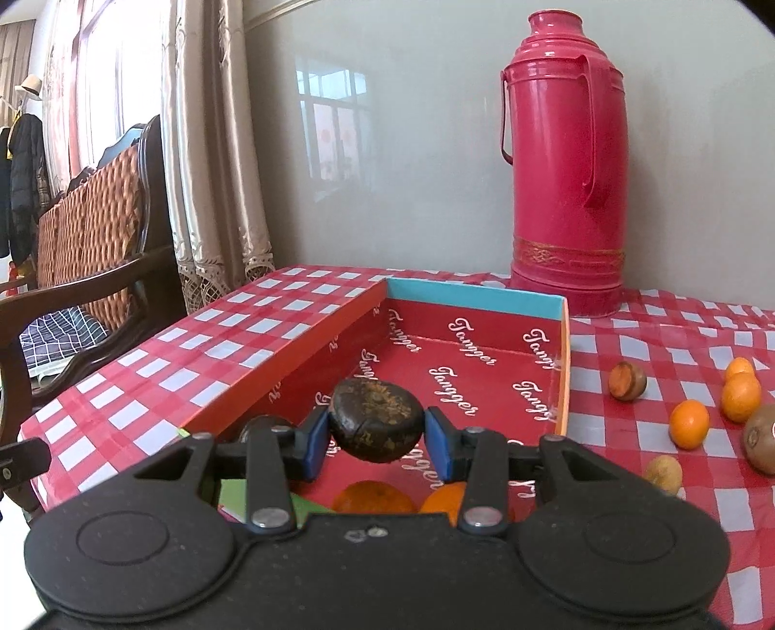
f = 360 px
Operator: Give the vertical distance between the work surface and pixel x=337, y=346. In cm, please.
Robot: around 3.0 centimetres
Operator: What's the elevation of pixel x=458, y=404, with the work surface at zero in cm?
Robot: around 0.0 centimetres
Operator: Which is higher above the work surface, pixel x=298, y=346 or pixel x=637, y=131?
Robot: pixel x=637, y=131
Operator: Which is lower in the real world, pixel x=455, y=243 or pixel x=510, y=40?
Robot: pixel x=455, y=243
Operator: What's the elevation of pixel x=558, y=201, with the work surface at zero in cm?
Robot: around 12.2 centimetres
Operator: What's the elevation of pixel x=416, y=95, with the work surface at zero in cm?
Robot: around 27.2 centimetres
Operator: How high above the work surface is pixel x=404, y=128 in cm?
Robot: around 21.8 centimetres
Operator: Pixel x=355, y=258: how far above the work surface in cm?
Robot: around 0.0 centimetres
